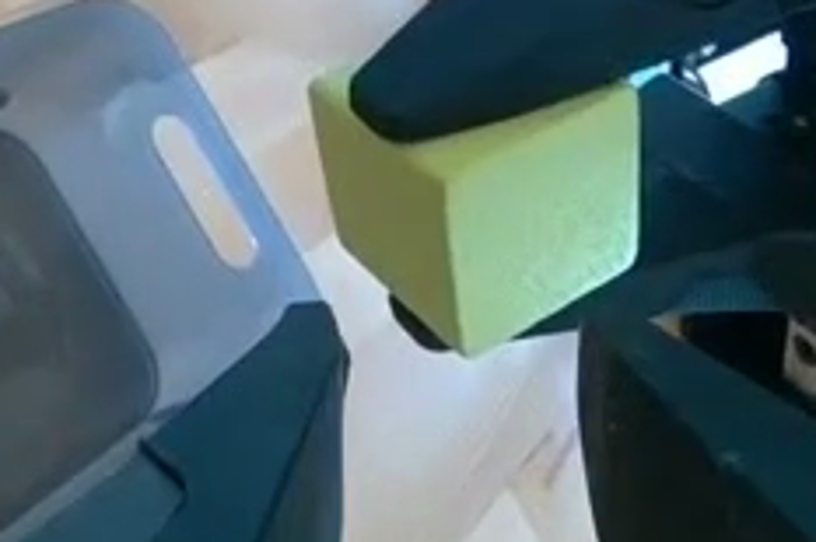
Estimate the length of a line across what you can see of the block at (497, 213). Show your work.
True span: about 4.3 cm
Edge pixels: (334, 213), (639, 213)
Apparent span = 639 - 334 = 305 px
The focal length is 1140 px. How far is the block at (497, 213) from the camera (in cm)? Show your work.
Depth = focal length * true span / apparent span = 1140 * 4.3 / 305 = 16.1 cm
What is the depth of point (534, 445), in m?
0.57
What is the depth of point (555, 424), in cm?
58.9
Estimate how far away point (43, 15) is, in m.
0.34
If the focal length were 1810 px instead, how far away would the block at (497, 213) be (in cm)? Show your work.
Depth = focal length * true span / apparent span = 1810 * 4.3 / 305 = 25.5 cm
